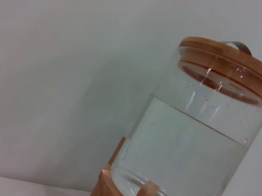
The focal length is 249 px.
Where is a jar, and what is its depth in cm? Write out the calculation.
Pixel: (192, 135)
Edges: (147, 107), (239, 163)
Apparent span = √((239 − 147)² + (163 − 107)²) = 108 px
True span ≈ 12.9 cm
Depth = focal length × true span ÷ apparent span = 249 × 12.9 ÷ 108 = 29.7 cm
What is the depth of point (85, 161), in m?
0.45
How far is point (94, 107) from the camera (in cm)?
42.7
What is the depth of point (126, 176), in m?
0.33
